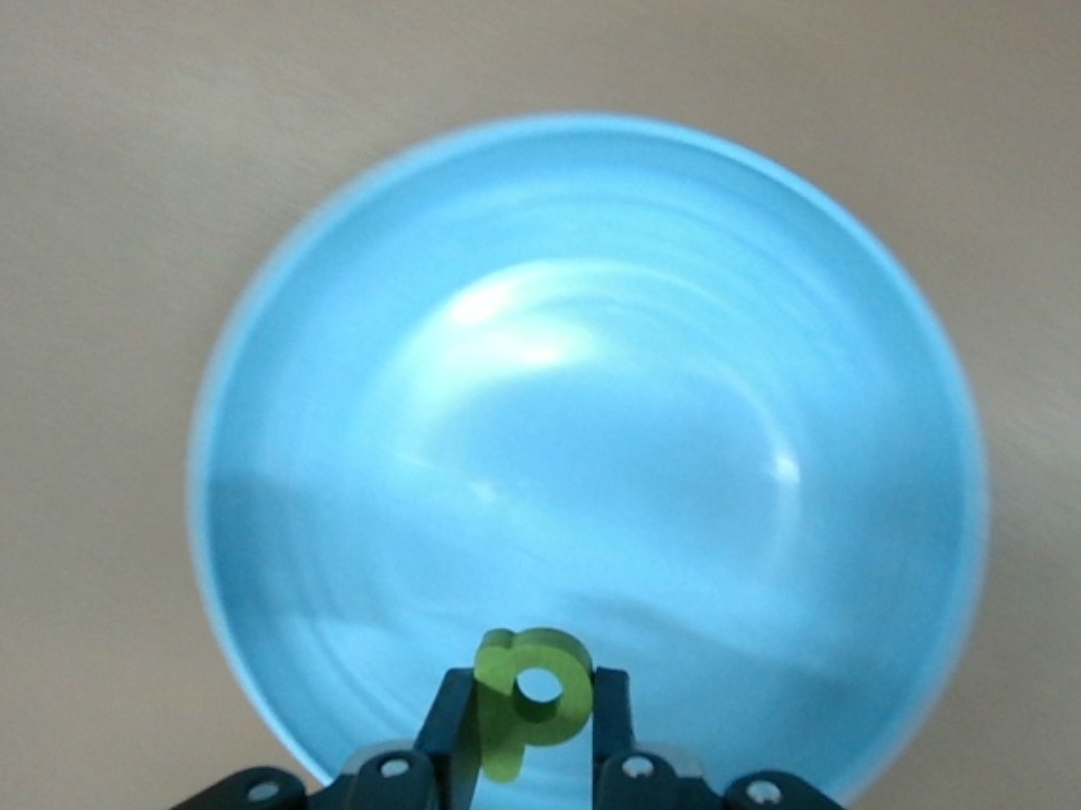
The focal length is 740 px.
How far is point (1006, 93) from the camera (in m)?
0.19
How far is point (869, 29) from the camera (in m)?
0.19
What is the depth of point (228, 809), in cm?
10.5
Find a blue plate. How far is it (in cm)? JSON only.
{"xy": [584, 377], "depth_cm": 19.7}
